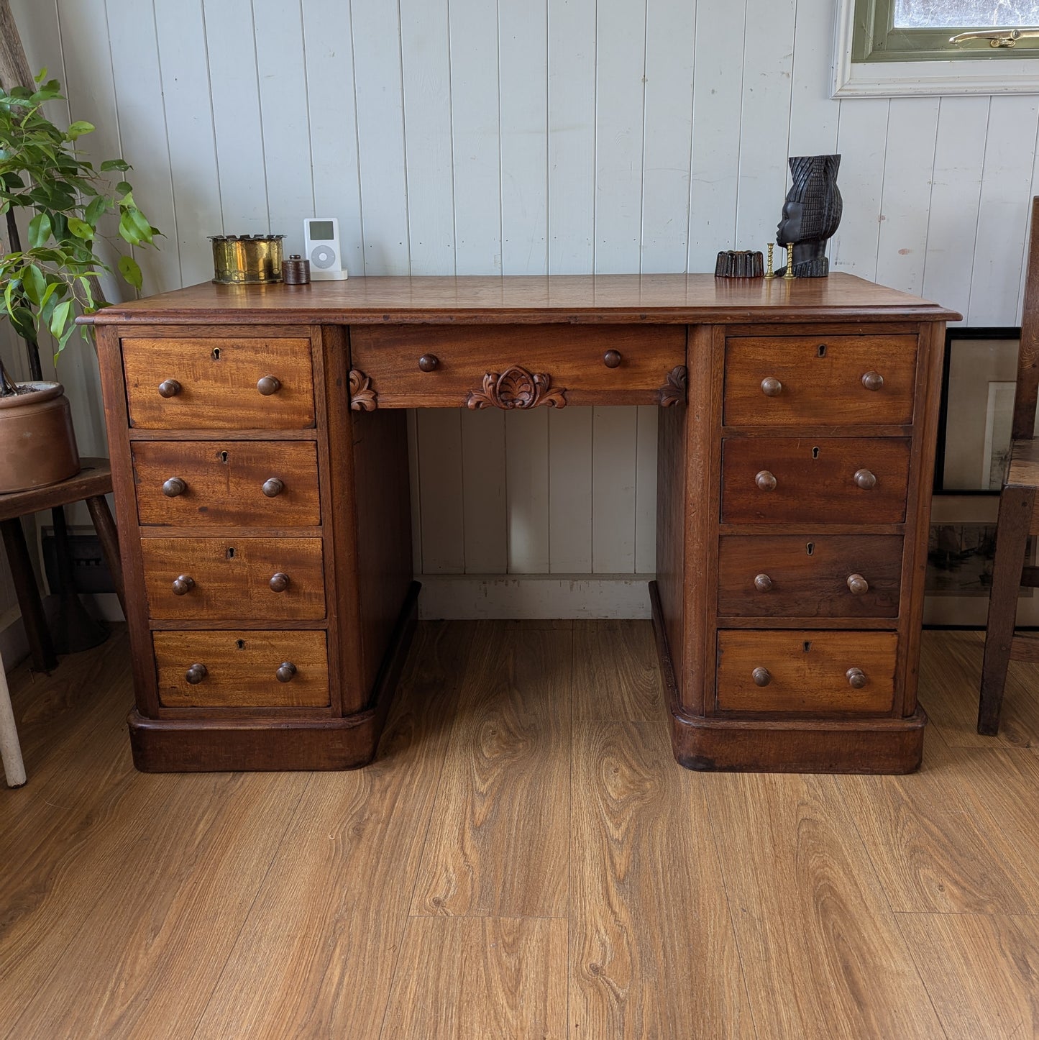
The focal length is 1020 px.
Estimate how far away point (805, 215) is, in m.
2.141
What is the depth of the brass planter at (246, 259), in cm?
223.4
